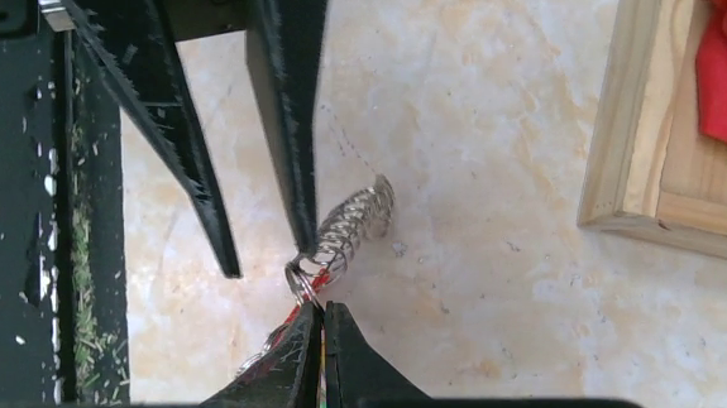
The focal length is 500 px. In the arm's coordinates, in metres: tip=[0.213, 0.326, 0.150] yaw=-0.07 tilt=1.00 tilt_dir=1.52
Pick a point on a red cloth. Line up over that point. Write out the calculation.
Red cloth: at (721, 56)
Spot straight below the gripper: (338, 309)
Offset right in the image: about 0.210 m
Offset up in the image: about 0.138 m
Image right, in the arm's axes = (cos(yaw), sin(yaw)) = (cos(-0.07), sin(-0.07)) = (0.998, -0.070)
Image up, in the arm's axes = (-sin(yaw), cos(yaw)) = (0.070, 0.998)
Move = offset right * image right + offset up * image up = 0.210 * (0.998, -0.070) + 0.138 * (0.070, 0.998) = (0.219, 0.123) m
Goal = tip + move = (0.213, 0.326) + (0.219, 0.123) = (0.432, 0.449) m
Length of the move = sqrt(0.219^2 + 0.123^2) = 0.251 m
Lined up before moving (within 0.02 m)? 0.251 >= 0.02, so no
